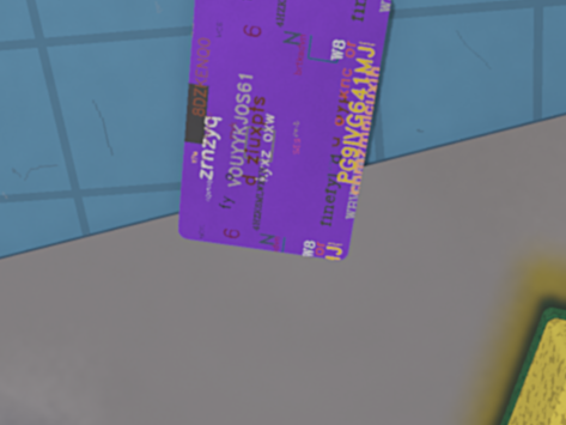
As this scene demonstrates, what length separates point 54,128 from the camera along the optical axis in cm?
27.2

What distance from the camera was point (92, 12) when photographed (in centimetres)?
25.6

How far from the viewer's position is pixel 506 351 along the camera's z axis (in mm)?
289

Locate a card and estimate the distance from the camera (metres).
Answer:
[279,108], 0.259 metres

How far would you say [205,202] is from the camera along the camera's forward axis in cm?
27.4

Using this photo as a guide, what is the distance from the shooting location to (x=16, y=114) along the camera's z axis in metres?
0.271

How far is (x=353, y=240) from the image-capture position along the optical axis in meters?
0.276

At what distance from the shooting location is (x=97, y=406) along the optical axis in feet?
1.022
